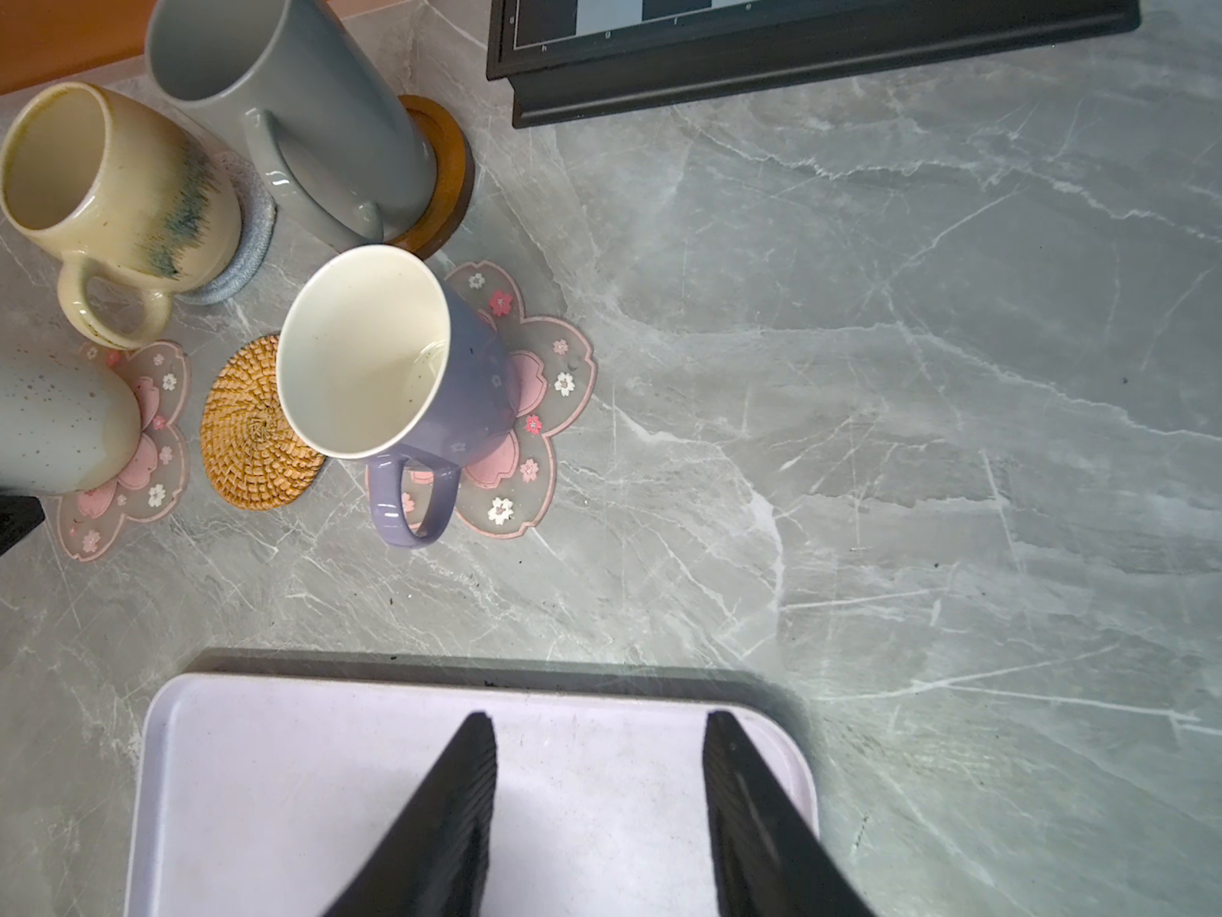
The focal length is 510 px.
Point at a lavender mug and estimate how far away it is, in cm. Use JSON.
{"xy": [394, 374], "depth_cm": 28.6}
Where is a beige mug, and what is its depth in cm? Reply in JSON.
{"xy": [108, 186], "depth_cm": 27.2}
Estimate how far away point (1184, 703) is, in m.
0.203
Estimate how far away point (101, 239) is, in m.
0.282
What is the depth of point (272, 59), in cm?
21.2
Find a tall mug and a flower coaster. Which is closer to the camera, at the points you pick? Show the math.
Tall mug: pixel (261, 68), depth ≈ 21.1 cm
Flower coaster: pixel (505, 491), depth ≈ 28.7 cm
Comparison: 21.1 < 28.7
Closer: tall mug
